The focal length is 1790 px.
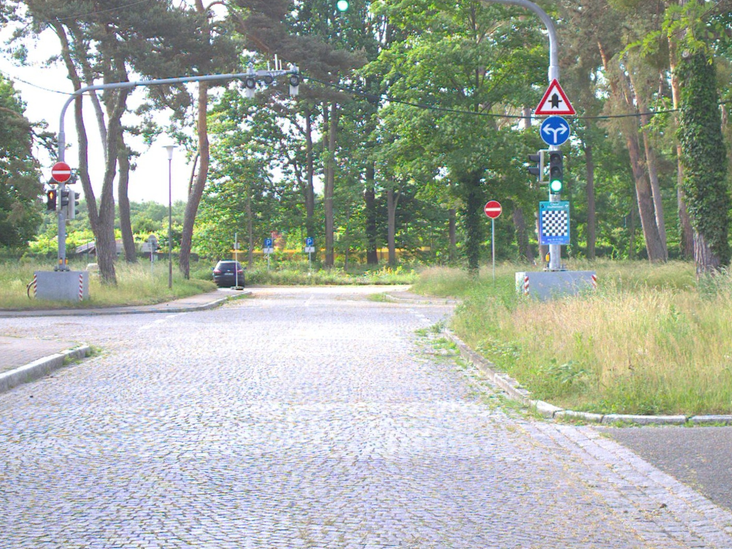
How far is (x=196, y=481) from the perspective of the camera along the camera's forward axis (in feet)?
38.4

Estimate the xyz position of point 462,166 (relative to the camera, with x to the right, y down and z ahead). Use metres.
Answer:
(3.54, -3.95, 65.74)

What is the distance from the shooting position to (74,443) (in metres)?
14.4

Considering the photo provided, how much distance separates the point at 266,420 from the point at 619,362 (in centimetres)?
441

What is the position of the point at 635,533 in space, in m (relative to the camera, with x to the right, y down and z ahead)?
(1.54, 1.47, 10.23)

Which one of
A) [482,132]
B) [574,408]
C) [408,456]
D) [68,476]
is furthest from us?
[482,132]

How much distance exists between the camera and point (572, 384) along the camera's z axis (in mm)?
18920

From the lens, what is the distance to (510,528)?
9990 millimetres

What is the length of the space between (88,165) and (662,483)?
136ft

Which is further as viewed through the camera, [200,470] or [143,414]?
[143,414]

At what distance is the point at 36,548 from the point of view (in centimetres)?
919

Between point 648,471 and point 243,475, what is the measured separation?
3043mm

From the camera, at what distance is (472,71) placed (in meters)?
66.1

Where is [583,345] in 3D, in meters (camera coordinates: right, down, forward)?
(2.41, 0.78, 19.88)

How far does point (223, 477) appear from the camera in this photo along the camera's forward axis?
12.0 meters

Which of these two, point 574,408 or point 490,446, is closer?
point 490,446

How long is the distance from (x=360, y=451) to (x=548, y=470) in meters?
1.56

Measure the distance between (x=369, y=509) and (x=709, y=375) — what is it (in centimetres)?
849

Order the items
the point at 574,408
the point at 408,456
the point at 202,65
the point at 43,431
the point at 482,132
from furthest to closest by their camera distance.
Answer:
the point at 482,132
the point at 202,65
the point at 574,408
the point at 43,431
the point at 408,456

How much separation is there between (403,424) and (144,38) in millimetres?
41704

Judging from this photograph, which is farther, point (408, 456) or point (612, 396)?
point (612, 396)

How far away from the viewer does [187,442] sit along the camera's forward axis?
561 inches

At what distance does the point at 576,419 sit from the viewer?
17280 mm
